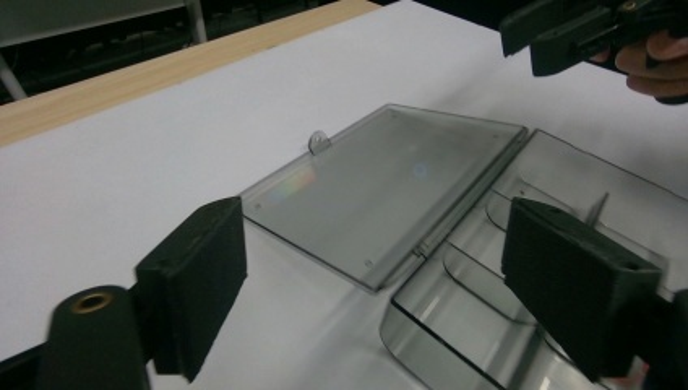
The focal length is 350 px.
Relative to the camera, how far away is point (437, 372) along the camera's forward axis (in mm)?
154

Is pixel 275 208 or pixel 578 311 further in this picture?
pixel 275 208

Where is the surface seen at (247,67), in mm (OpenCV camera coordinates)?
(-100, -132, 363)

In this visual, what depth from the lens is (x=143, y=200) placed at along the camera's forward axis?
232 millimetres

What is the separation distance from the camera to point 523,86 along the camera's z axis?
38.9 cm

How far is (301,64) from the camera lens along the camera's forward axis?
1.243 ft

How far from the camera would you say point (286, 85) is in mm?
346

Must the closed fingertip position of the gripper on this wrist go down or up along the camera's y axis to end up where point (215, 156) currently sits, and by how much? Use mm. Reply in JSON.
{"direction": "up", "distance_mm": 37}

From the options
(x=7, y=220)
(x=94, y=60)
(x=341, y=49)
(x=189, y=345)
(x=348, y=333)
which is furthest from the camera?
(x=94, y=60)

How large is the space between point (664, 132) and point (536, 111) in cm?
12.8

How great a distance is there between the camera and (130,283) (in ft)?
0.628

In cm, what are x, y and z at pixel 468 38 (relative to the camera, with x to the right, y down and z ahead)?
(16.5, -20.8, 46.5)

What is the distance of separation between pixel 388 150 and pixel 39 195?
0.246m

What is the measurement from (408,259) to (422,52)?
0.334 m

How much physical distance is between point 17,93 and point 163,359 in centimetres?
177.6

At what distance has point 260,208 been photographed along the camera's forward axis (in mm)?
237

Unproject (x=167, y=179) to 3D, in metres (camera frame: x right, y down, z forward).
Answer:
(-0.124, -0.011, 0.246)

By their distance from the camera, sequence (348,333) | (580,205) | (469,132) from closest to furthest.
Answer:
(348,333), (580,205), (469,132)

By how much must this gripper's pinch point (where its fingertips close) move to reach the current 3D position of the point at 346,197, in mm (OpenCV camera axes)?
(-8, -6, 137)

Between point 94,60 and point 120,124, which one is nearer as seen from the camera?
point 120,124

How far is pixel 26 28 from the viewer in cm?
126.3

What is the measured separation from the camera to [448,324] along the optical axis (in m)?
0.192

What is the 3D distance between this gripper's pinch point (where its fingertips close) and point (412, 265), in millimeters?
59

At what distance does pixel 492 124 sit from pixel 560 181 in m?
0.086

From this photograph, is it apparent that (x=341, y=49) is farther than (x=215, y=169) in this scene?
Yes

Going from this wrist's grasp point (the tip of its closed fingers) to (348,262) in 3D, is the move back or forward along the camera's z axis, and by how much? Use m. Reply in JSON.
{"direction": "forward", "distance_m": 0.099}

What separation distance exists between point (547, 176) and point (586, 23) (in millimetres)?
123
